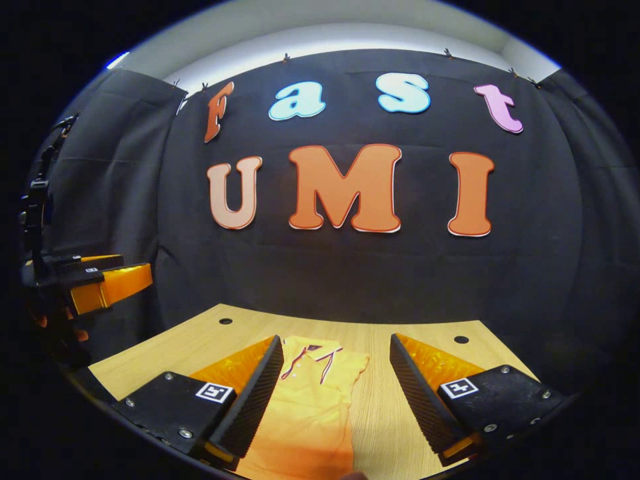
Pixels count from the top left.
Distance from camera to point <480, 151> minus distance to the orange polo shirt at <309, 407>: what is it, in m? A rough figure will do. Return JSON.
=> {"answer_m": 0.23}
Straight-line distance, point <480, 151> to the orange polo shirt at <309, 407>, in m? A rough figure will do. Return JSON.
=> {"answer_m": 0.87}
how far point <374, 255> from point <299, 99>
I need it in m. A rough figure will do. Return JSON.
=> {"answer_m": 0.69}
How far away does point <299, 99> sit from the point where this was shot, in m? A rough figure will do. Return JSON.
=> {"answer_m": 0.63}
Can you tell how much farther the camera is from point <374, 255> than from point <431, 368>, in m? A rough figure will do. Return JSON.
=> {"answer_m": 0.57}
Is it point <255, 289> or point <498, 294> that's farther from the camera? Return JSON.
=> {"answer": "point <255, 289>"}
